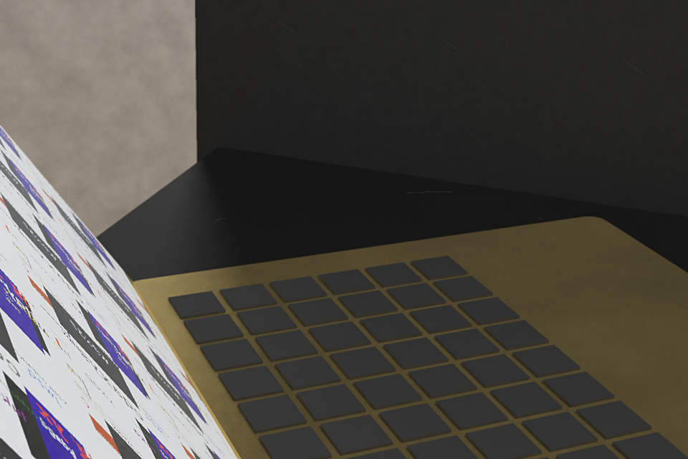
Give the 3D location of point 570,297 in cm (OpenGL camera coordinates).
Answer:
(8.2, -2.5, -44.7)

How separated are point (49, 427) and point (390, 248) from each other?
337mm

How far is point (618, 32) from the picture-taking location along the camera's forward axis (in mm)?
536

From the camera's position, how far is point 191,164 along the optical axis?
8.049 feet

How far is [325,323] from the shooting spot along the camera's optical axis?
42.1 centimetres

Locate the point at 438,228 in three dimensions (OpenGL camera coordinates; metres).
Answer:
(0.041, 0.000, -0.533)

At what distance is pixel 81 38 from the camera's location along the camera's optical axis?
2353 mm

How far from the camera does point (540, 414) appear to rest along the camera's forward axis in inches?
14.64

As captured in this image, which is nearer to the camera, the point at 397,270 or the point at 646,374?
the point at 646,374

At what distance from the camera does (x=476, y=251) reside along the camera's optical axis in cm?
48.2

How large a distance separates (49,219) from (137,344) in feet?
0.155

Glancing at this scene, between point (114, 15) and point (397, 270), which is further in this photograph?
point (114, 15)

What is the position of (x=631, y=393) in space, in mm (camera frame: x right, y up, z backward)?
(90, -51, -385)

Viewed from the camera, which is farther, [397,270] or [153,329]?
[397,270]

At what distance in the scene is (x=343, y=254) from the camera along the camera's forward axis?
0.474 meters

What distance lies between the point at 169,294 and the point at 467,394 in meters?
0.118

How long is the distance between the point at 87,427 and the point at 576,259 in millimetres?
331

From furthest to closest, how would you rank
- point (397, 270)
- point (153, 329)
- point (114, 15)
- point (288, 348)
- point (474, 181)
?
point (114, 15), point (474, 181), point (397, 270), point (288, 348), point (153, 329)

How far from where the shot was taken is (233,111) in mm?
610

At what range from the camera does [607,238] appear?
1.636 ft

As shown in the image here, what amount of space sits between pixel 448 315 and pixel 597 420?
0.253 feet

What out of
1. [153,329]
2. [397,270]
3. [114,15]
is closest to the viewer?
[153,329]
